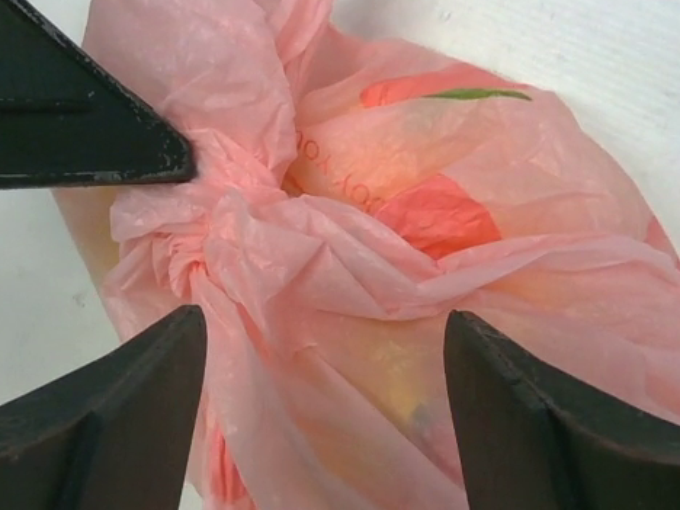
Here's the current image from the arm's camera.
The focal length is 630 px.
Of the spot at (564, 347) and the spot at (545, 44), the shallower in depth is the spot at (564, 347).
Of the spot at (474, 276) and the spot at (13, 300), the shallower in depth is the spot at (474, 276).
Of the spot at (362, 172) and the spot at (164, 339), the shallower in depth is the spot at (164, 339).
